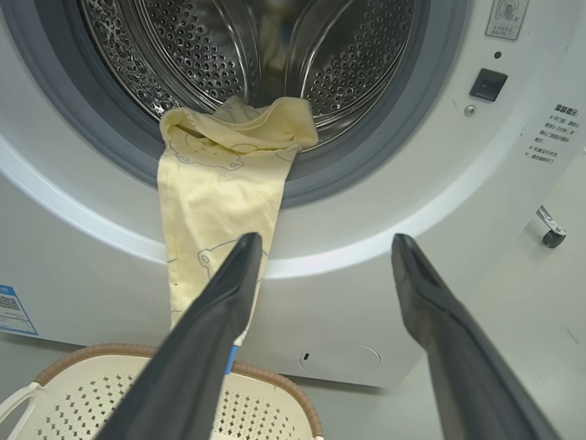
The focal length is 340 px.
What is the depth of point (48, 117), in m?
0.274
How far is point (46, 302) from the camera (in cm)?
35.8
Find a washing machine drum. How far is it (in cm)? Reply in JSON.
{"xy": [203, 16], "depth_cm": 54.9}
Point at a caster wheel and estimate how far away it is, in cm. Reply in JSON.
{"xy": [551, 238], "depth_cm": 95.2}
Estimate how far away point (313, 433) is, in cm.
33.6
